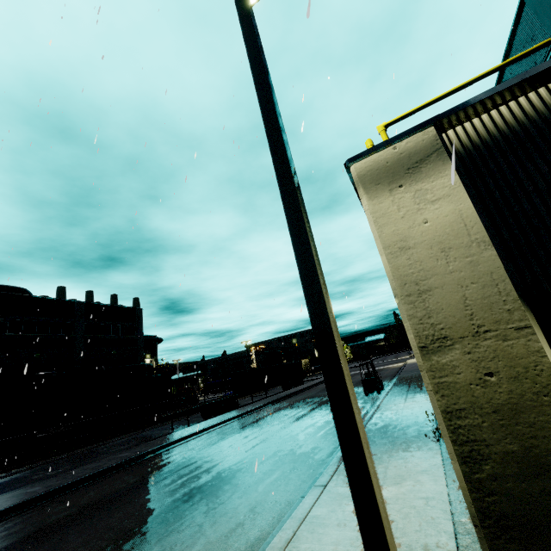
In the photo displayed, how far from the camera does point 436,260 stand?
2.73 meters

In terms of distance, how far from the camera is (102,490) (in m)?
10.6

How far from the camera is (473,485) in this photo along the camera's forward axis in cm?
227

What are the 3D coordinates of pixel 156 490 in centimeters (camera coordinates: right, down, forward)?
(-404, 728, 934)

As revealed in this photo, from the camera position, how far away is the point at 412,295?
9.07 ft

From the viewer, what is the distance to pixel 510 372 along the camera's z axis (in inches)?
90.8

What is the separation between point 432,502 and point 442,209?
5.29 m

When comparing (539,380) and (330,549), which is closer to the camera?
(539,380)

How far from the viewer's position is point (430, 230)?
9.23ft

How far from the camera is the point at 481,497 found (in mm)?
2234

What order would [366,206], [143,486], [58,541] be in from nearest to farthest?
[366,206] < [58,541] < [143,486]

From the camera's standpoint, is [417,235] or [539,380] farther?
[417,235]

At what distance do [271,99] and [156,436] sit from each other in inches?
1062

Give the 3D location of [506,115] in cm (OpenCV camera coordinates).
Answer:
(243, -168, 289)

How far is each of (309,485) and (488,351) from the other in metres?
6.73

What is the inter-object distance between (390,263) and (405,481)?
18.4 feet

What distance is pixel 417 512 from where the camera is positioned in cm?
471

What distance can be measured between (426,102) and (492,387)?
382 cm

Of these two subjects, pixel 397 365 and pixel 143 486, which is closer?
pixel 143 486

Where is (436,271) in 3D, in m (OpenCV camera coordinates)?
(1.59, -0.04, 2.71)

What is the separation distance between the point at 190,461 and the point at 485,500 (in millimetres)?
12882

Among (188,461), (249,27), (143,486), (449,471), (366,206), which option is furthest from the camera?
(188,461)

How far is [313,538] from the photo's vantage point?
459 centimetres
